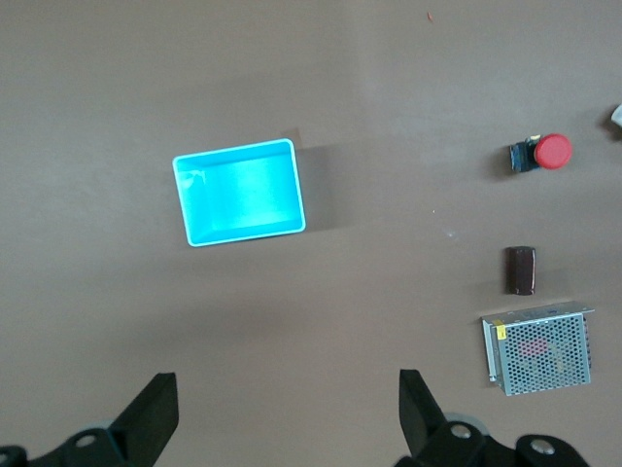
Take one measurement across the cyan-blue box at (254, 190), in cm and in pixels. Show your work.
True size ≈ 15.3 cm
Edge pixels: (180, 203), (298, 184)
Apparent size = √((298 - 180)² + (203 - 184)²) = 120 px
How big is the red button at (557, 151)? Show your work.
True size ≈ 3.9 cm
Edge pixels: (534, 151), (571, 151)
Apparent size = 571 - 534 = 37 px
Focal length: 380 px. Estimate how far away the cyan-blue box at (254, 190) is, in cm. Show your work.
Distance from the camera = focal length × true size / apparent size = 380 × 15.3 / 120 = 48.5 cm
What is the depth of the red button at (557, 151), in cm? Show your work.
Distance from the camera = focal length × true size / apparent size = 380 × 3.9 / 37 = 40.1 cm
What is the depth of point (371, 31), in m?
0.47
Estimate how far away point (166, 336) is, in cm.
54.8
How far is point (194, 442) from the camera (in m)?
0.57
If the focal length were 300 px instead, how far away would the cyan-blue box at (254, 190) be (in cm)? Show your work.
Distance from the camera = focal length × true size / apparent size = 300 × 15.3 / 120 = 38.2 cm
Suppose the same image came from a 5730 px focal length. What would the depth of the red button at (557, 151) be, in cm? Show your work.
Distance from the camera = focal length × true size / apparent size = 5730 × 3.9 / 37 = 604.0 cm
